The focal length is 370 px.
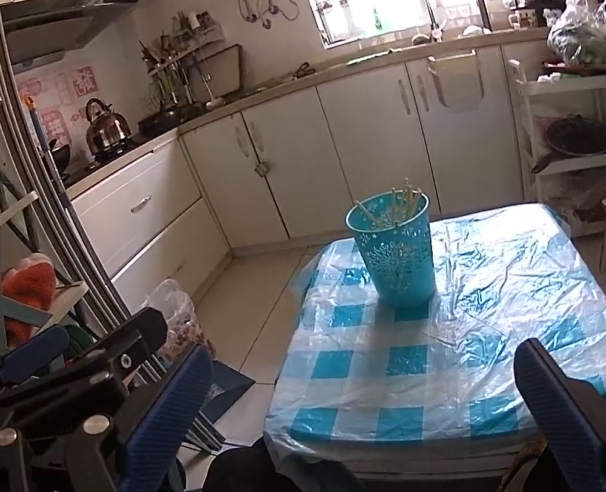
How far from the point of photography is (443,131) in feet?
4.382

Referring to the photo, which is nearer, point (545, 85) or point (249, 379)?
point (545, 85)

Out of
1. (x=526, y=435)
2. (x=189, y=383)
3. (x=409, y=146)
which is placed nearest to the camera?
(x=189, y=383)

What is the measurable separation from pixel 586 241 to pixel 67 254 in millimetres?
1578

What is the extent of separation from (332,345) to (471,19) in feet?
5.740

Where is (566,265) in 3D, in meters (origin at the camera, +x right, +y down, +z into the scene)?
(0.431, 0.034, 0.502)

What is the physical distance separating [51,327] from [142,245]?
1.360 meters

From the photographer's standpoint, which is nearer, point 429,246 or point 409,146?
point 429,246

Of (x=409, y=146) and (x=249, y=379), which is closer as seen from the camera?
(x=249, y=379)

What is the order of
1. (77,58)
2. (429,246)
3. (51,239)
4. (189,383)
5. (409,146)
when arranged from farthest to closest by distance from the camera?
(77,58) > (409,146) > (51,239) > (429,246) > (189,383)

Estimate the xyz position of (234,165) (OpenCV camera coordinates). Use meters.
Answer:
(-0.328, -0.377, 1.717)

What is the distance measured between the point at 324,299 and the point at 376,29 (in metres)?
1.652

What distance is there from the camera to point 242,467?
0.454 m

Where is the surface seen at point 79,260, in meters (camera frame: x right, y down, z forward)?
(-0.487, 0.032, 0.699)

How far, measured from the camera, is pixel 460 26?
1.489m

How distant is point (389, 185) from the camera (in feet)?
5.043

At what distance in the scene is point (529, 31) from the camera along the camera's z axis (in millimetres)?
1010

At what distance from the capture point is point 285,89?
145.5 centimetres

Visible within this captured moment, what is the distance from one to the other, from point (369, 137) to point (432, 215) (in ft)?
1.434

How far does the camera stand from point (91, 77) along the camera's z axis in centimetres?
177.2

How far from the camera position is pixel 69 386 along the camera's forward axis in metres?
0.099

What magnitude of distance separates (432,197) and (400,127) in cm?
33.6

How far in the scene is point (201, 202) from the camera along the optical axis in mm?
1844
